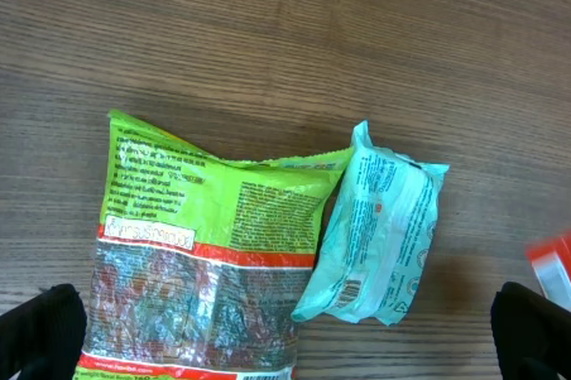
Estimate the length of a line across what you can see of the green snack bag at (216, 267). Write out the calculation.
Physical size ≈ 12.1 cm
Edges: (98, 248), (306, 283)
Apparent size = √((306 − 98)² + (283 − 248)²) = 211 px
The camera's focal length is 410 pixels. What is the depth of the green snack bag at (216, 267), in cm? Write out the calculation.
Distance from the camera = focal length × physical size ÷ apparent size = 410 × 12.1 ÷ 211 = 23.5 cm
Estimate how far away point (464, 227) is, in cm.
30.9
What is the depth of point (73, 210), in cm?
23.7
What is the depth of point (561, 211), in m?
0.334
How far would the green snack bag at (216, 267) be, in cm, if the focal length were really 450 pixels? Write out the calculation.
Distance from the camera = focal length × physical size ÷ apparent size = 450 × 12.1 ÷ 211 = 25.8 cm
